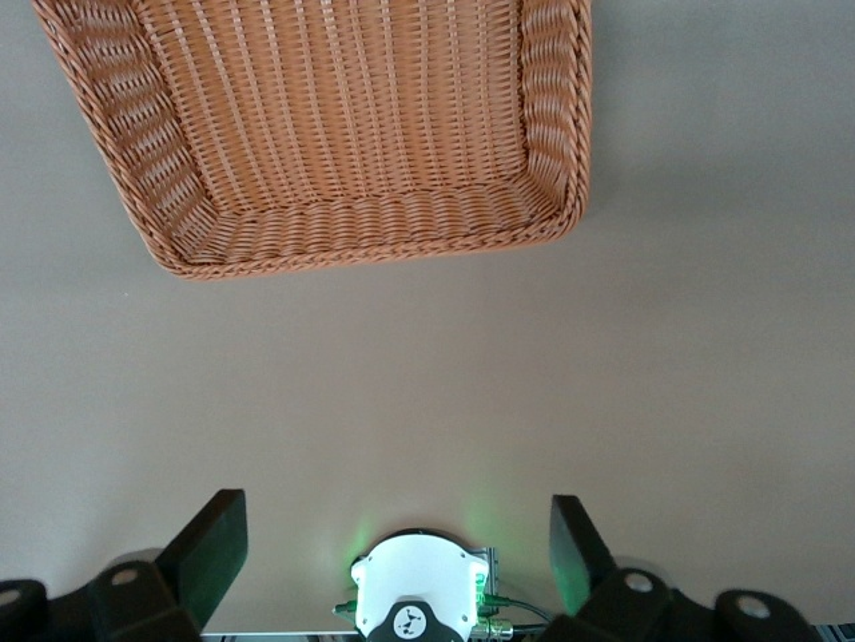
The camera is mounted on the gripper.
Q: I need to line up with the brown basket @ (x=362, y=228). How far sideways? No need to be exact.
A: left 0.05 metres
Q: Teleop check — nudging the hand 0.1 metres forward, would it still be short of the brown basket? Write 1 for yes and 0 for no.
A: 1
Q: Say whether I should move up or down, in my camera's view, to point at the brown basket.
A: up
